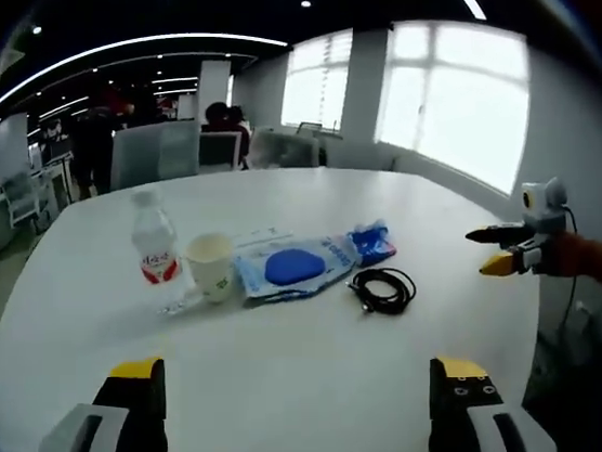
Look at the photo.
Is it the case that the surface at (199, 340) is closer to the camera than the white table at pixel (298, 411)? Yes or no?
No
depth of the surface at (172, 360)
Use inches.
8.3 inches
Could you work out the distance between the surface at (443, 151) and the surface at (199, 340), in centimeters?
271.6 centimeters
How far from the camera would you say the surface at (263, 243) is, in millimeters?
451 millimeters
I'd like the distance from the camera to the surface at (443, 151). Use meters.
2.107 meters
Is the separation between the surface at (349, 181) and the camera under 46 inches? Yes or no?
Yes
